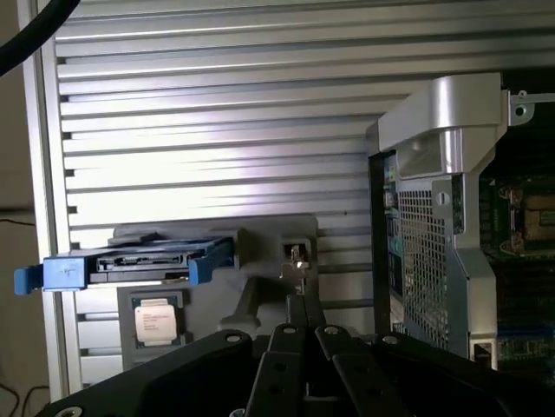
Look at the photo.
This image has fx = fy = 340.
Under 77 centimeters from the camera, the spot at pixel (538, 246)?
yep
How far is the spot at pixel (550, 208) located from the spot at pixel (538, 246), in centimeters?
Roughly 4.0 centimeters in a straight line.
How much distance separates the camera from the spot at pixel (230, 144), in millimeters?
About 367 millimeters.
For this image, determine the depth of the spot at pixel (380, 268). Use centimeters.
Close to 35.1 centimeters.
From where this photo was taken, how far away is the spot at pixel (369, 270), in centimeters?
That's 37.0 centimeters.
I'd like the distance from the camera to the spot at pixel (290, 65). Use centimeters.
The depth is 36.1 centimeters.
